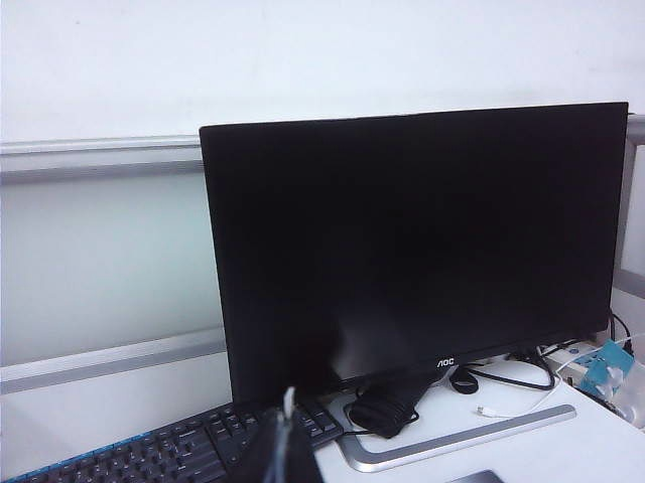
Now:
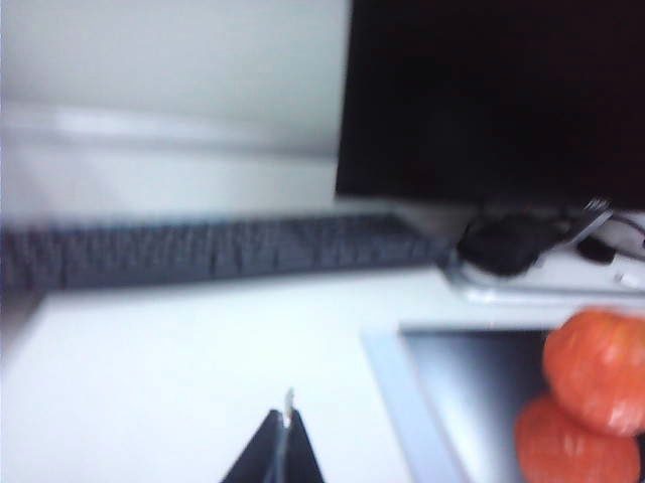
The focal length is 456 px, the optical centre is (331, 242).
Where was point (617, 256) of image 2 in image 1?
[481, 381]
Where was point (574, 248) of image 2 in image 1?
[447, 381]
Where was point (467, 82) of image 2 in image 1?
[317, 311]
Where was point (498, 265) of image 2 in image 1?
[383, 429]
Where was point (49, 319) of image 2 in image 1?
out of view
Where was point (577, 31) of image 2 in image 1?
[389, 259]
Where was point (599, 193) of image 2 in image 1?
[443, 356]
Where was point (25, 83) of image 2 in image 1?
out of view
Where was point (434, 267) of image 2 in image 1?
[335, 444]
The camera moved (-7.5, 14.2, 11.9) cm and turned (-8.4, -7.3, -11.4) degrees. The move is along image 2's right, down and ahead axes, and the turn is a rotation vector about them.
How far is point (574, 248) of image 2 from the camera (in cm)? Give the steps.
In image 1: (447, 381)
Lens distortion: small
Without the rotation = (447, 381) rotated by (8.4, 7.3, 11.4) degrees = (482, 340)
Disparity in x = 482 - 574 = -92 px
Pixels from centre = 482 - 331 = 151 px
Depth = (focal length · move right - pixels from centre · move ahead) / disparity = (456 · (-7.5) - 151 · 11.9) / (-92) = (-3420 - 1796.9) / (-92) = -5216.9 / (-92) = 56.7 cm
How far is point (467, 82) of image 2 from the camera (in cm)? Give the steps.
In image 1: (317, 311)
Lens distortion: small
Without the rotation = (317, 311) rotated by (8.4, 7.3, 11.4) degrees = (368, 246)
Disparity in y = 246 - 82 = 164 px
Pixels from centre = 246 - 242 = 4 px
Depth = (focal length · move down - pixels from centre · move ahead) / disparity = (456 · 14.2 - 4 · 11.9) / 164 = (6475.2 - 47.6) / 164 = 6427.6 / 164 = 39.2 cm
